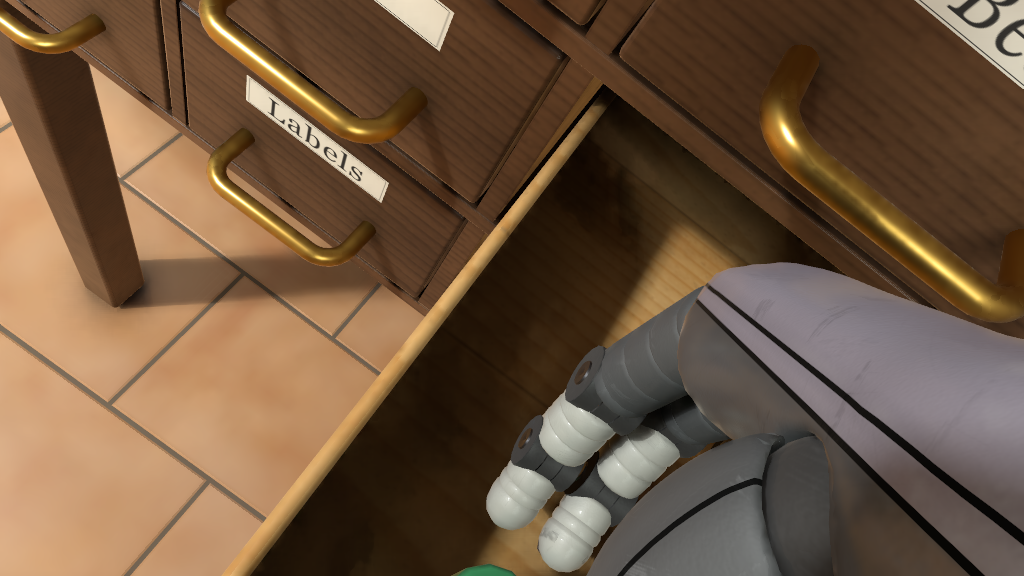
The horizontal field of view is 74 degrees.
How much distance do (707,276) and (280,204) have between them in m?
0.205

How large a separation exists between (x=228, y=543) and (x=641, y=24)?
638mm

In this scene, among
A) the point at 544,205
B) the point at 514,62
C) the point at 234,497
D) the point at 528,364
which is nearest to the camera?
the point at 514,62

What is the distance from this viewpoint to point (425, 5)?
0.199 meters

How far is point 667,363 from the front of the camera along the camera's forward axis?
0.445ft

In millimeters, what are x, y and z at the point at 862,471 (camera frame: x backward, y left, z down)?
(-62, -32, 17)

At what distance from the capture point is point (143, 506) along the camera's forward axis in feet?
2.072

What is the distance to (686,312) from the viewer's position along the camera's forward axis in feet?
0.431

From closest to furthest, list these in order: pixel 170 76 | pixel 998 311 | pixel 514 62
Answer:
pixel 998 311, pixel 514 62, pixel 170 76

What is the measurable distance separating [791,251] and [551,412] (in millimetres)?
183

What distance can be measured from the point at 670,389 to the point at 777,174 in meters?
0.074

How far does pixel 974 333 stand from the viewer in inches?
2.86

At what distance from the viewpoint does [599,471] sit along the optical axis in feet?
0.581

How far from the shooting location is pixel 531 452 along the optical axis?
6.63 inches

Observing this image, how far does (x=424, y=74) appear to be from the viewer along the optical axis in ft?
0.724

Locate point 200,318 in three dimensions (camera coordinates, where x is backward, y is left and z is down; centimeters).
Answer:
(-71.7, 32.6, 3.2)

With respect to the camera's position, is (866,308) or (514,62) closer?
(866,308)

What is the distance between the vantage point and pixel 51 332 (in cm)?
66.1

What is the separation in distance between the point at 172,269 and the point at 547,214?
1.948ft

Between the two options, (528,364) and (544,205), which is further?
(544,205)

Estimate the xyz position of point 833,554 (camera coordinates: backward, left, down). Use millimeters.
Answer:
(-64, -30, 25)

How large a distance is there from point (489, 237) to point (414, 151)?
0.312 ft

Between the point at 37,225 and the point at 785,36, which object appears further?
the point at 37,225
